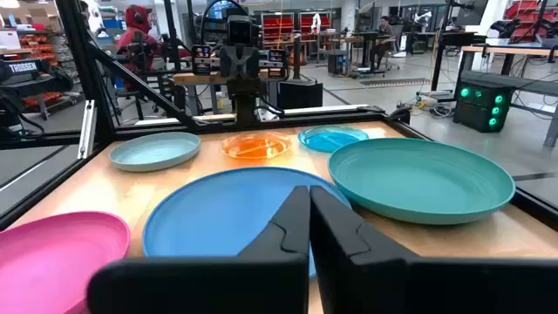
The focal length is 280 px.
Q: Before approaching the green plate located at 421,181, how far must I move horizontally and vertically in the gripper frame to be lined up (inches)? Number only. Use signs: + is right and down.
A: (8.3, 5.3)
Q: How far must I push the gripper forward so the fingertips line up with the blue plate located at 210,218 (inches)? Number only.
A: 8.7
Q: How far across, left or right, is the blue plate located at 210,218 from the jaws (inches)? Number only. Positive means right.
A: -3.9
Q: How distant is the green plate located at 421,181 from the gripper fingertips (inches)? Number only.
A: 15.4
